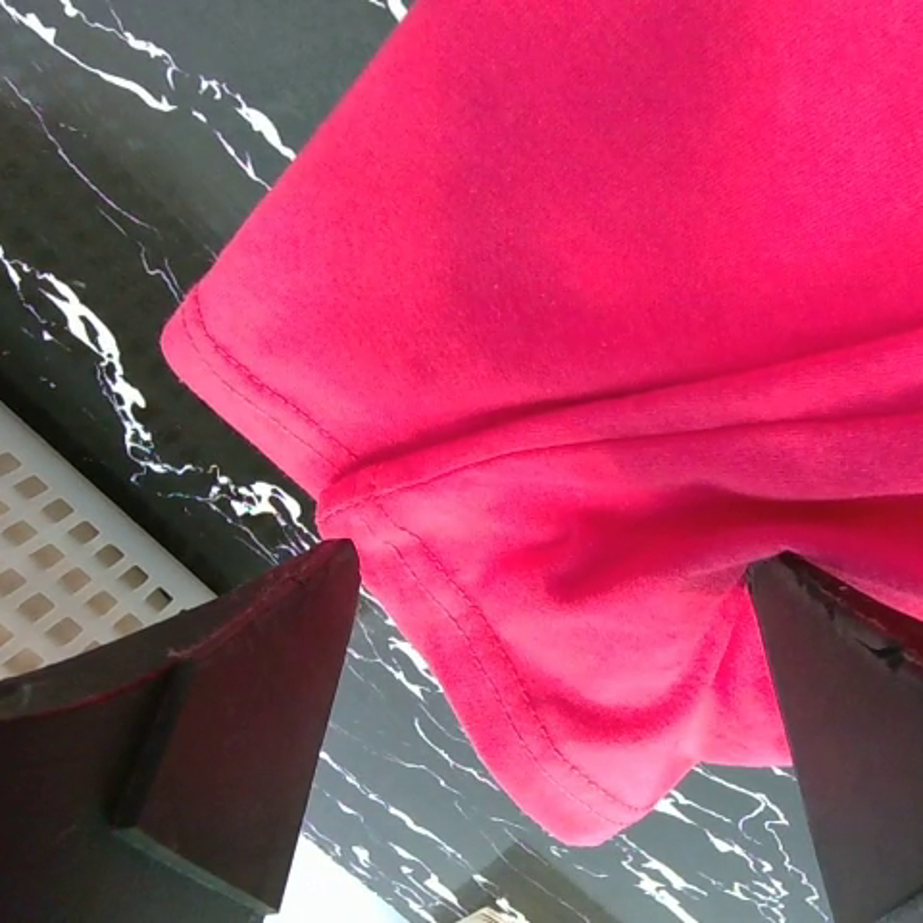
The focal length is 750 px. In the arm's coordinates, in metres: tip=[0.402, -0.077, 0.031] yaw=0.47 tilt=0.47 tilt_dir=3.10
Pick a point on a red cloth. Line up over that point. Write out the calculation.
Red cloth: at (627, 302)
Spot straight below the gripper: (561, 555)
Offset right in the image ≈ 0.008 m
Offset up in the image ≈ 0.053 m
Image right, in the arm's axes = (cos(yaw), sin(yaw)) = (cos(0.47), sin(0.47)) = (0.892, 0.453)
Image up, in the arm's axes = (-sin(yaw), cos(yaw)) = (-0.453, 0.892)
Move = offset right * image right + offset up * image up = 0.008 * (0.892, 0.453) + 0.053 * (-0.453, 0.892) = (-0.017, 0.051) m
Goal = tip + move = (0.402, -0.077) + (-0.017, 0.051) = (0.385, -0.026) m
Distance to move = sqrt((-0.017)^2 + 0.051^2) = 0.054 m
Lined up to begin with (within 0.02 m)? 0.054 >= 0.02, so no
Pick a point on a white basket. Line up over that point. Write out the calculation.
White basket: at (54, 575)
Spot straight below the gripper: (561, 555)
Offset right in the image ≈ -0.156 m
Offset up in the image ≈ -0.055 m
Image right, in the arm's axes = (cos(yaw), sin(yaw)) = (cos(0.47), sin(0.47)) = (0.892, 0.453)
Image up, in the arm's axes = (-sin(yaw), cos(yaw)) = (-0.453, 0.892)
Move = offset right * image right + offset up * image up = -0.156 * (0.892, 0.453) + (-0.055) * (-0.453, 0.892) = (-0.114, -0.120) m
Goal = tip + move = (0.402, -0.077) + (-0.114, -0.120) = (0.288, -0.197) m
Distance to move = sqrt((-0.114)^2 + (-0.120)^2) = 0.166 m
Lined up to begin with (within 0.02 m)? 0.166 >= 0.02, so no
